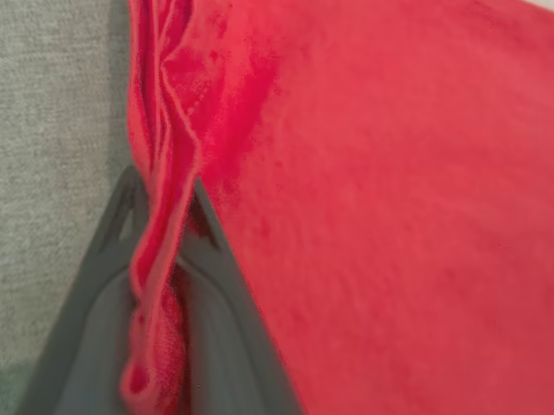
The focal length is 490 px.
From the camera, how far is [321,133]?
4.94 inches

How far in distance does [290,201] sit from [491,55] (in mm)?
87

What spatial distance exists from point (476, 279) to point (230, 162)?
0.205 feet

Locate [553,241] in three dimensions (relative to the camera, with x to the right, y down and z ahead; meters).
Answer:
(0.066, 0.008, 0.141)

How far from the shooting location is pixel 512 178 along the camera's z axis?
0.475 feet

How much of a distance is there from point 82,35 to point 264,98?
0.050 m

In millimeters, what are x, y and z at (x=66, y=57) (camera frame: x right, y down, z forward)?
(-52, -38, 112)

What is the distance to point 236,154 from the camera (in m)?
0.112

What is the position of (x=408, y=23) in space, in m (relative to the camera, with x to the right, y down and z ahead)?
(0.038, -0.054, 0.151)

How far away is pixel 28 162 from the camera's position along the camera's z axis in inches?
3.91

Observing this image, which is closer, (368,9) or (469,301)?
(469,301)

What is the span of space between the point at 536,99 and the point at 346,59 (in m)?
0.059

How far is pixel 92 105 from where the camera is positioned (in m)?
0.110

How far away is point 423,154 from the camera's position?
13.6 centimetres

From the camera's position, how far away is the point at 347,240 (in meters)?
0.115

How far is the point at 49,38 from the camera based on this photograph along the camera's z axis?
11.2cm

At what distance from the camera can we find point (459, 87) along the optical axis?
0.150 m

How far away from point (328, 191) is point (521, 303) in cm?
5.0
